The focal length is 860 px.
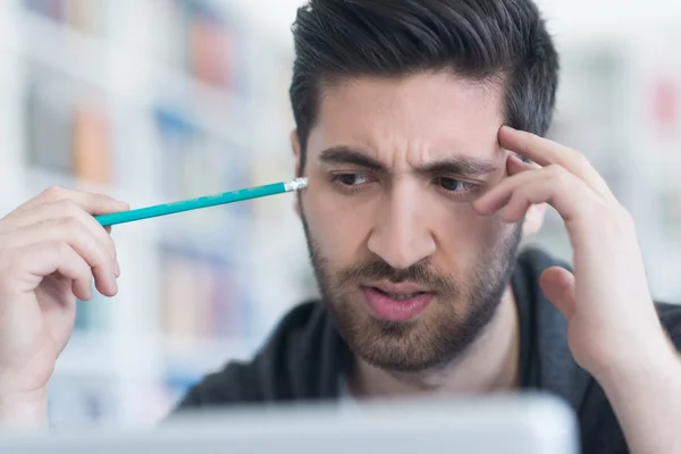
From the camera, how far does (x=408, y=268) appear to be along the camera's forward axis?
3.67 feet

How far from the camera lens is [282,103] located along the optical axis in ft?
12.7

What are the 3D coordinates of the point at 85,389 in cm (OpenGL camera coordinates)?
(-73, -47, -248)

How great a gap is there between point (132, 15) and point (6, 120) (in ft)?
2.30

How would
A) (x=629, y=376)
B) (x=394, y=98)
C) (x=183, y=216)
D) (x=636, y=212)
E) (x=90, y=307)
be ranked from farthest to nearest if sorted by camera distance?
1. (x=636, y=212)
2. (x=183, y=216)
3. (x=90, y=307)
4. (x=394, y=98)
5. (x=629, y=376)

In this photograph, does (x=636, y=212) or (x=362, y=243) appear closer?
(x=362, y=243)

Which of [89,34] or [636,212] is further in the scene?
[636,212]

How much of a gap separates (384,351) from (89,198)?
45cm

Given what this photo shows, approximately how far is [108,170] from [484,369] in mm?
1561

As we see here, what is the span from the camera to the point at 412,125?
113cm

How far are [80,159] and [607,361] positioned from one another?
1.83m

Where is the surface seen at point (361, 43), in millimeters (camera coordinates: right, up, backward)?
(29, 254, -1196)

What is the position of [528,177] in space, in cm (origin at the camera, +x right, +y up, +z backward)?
(23, 6, -105)

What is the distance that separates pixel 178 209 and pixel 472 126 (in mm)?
408

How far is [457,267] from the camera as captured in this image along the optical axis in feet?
3.76

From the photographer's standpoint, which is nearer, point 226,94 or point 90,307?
point 90,307

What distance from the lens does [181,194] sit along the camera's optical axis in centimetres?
300

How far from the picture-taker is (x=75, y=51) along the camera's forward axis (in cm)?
244

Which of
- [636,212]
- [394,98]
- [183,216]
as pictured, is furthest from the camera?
[636,212]

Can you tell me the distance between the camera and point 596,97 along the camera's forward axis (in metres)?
3.86

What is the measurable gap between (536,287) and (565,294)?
8.7 inches

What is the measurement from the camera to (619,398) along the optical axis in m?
0.97

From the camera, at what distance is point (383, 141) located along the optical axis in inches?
44.7
